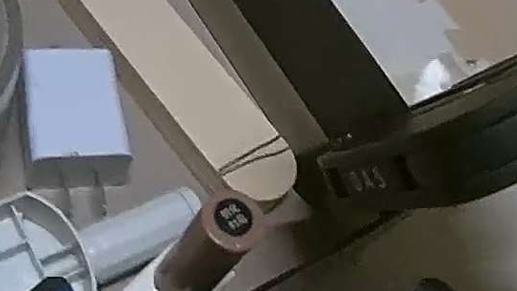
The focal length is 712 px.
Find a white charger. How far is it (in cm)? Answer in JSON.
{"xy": [75, 117], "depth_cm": 24.1}
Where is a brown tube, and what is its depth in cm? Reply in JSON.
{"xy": [204, 256], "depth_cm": 17.4}
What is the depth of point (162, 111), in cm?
27.1
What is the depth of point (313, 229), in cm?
27.8
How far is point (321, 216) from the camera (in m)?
0.281
